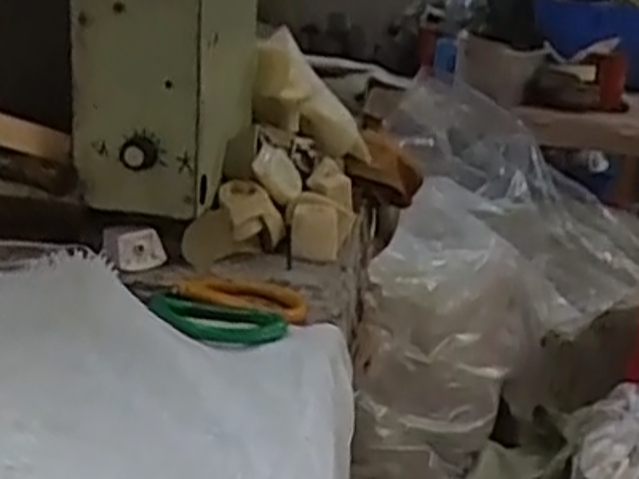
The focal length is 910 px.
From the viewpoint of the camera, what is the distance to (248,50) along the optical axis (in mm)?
795

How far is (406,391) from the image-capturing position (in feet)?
3.675

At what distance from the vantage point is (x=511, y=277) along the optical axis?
4.039 feet

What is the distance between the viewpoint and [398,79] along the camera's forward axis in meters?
1.513

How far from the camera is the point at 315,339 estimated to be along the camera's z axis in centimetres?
61.7

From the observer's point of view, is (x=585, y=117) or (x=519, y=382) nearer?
(x=519, y=382)

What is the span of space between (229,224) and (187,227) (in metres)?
0.038

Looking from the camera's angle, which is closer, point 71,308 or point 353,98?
point 71,308

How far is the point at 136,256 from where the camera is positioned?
2.348 ft

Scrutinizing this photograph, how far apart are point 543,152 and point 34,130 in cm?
103.9

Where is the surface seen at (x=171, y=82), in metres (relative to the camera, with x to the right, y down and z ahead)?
(-0.110, -0.118, 0.690)

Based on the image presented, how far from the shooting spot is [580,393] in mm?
1340

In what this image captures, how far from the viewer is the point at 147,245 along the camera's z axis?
720mm

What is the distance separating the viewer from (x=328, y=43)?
159.8 centimetres

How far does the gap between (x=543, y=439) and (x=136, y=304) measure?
791 mm

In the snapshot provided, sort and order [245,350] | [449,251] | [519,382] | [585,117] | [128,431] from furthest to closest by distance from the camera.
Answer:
[585,117]
[519,382]
[449,251]
[245,350]
[128,431]

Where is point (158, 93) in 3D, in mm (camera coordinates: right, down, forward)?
(-121, -110, 695)

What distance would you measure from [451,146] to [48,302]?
93.1 centimetres

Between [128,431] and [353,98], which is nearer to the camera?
[128,431]

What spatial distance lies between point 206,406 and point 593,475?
0.795 m

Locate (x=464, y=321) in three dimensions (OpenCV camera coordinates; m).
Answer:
(0.189, 0.108, 1.189)

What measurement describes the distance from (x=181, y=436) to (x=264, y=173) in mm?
331

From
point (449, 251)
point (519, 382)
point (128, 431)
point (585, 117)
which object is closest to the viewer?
point (128, 431)
